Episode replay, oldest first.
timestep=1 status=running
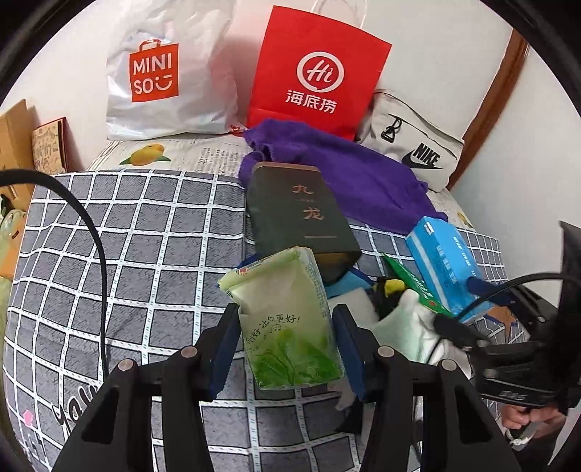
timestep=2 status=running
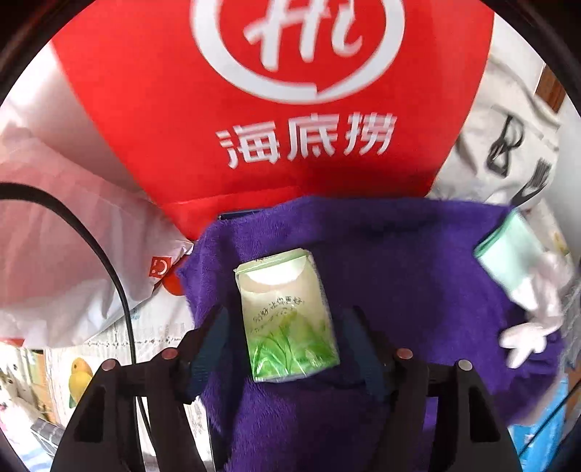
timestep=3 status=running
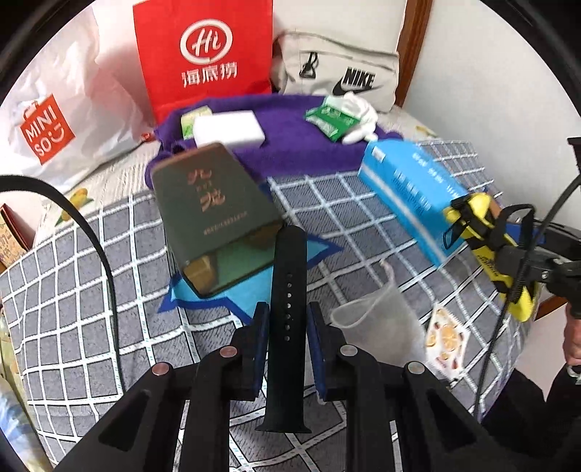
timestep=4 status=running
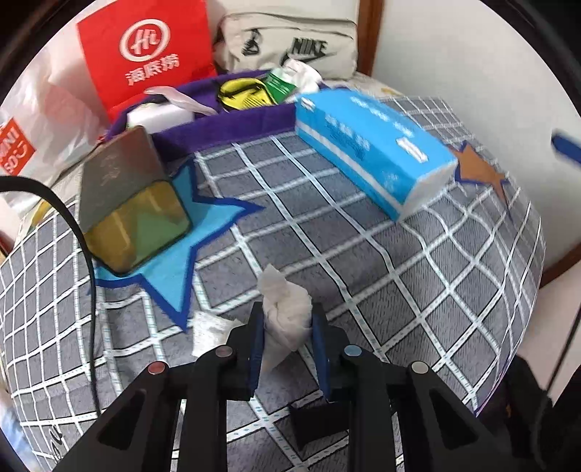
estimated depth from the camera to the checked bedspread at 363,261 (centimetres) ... 15.6
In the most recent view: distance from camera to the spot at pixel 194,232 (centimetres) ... 17.0
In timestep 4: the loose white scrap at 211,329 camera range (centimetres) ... 12.7
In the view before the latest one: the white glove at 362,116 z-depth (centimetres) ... 28.7
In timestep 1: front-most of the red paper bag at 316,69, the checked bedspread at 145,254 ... checked bedspread
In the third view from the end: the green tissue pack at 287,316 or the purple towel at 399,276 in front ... green tissue pack
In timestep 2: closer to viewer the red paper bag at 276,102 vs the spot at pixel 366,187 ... red paper bag at 276,102
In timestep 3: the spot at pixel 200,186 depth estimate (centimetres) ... 15.8
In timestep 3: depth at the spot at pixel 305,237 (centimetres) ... 15.2
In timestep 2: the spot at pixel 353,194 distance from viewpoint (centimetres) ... 15.5
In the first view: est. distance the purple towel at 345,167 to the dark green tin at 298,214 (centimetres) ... 26.2
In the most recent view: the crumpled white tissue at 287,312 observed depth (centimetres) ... 10.8
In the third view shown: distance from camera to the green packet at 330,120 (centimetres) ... 30.3
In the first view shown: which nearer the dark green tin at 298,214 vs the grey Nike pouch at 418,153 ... dark green tin
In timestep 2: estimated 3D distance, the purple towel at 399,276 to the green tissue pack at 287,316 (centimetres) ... 9.7
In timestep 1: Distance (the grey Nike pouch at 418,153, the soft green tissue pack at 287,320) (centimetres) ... 51.4
